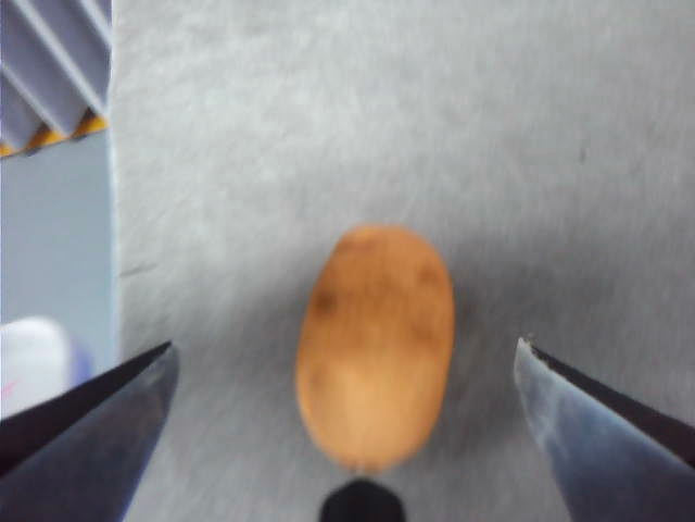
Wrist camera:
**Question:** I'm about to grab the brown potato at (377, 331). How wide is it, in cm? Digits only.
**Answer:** 5.5

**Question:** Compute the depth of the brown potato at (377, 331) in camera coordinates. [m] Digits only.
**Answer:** 0.166

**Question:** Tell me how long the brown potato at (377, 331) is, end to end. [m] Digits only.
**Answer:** 0.089

